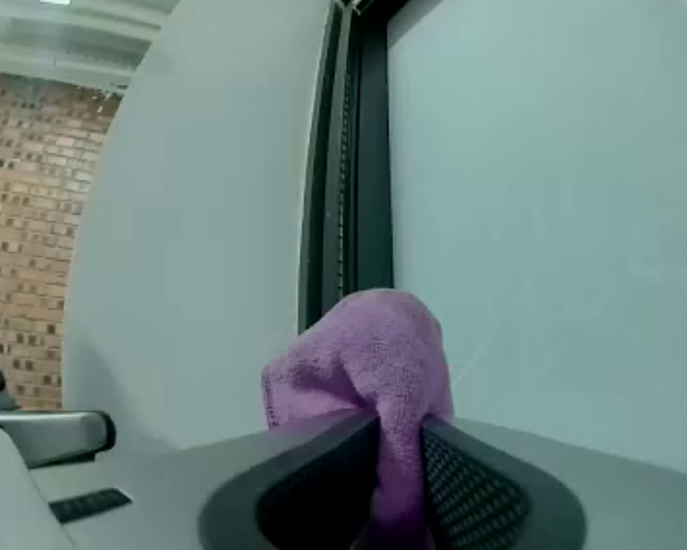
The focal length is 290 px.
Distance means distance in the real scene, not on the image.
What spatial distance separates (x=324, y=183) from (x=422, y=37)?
284 millimetres

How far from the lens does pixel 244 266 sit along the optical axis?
383mm

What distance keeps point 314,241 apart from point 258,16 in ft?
1.474

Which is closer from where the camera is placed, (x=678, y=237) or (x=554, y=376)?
(x=678, y=237)

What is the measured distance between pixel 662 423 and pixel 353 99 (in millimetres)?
483

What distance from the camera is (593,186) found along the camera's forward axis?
0.543ft

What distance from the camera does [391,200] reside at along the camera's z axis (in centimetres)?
39.1

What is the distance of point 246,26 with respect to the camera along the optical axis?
1.404 feet

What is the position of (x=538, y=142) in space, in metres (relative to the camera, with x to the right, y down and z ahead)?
(0.169, -0.121, 0.208)

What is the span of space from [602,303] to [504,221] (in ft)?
0.378

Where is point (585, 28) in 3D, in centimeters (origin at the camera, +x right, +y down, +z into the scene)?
(20.6, -23.2, 15.7)

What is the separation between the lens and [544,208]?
20.3 cm

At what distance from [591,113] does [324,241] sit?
1.047 ft

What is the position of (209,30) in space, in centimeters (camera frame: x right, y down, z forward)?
(-24.4, -39.7, 39.9)

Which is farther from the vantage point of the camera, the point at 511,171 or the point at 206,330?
the point at 206,330

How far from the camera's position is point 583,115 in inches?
6.69

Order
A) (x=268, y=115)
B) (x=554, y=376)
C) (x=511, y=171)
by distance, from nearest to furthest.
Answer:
(x=554, y=376) < (x=511, y=171) < (x=268, y=115)

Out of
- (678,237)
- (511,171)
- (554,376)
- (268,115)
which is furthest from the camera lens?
(268,115)

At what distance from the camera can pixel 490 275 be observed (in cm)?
24.9

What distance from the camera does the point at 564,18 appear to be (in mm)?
174

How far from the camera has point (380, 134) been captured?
390mm

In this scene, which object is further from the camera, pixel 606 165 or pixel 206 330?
pixel 206 330

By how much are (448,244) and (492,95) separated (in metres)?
0.173
